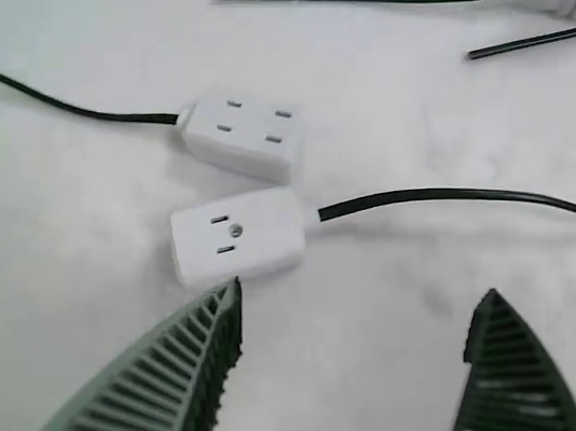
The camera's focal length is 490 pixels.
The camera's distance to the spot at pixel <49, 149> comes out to 7.6 in.
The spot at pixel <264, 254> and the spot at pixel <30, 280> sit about 3.5 in from each other.
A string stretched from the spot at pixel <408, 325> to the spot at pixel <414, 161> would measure 2.3 in.
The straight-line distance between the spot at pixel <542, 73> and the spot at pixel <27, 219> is 8.0 in.
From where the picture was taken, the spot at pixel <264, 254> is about 6.5 in away.
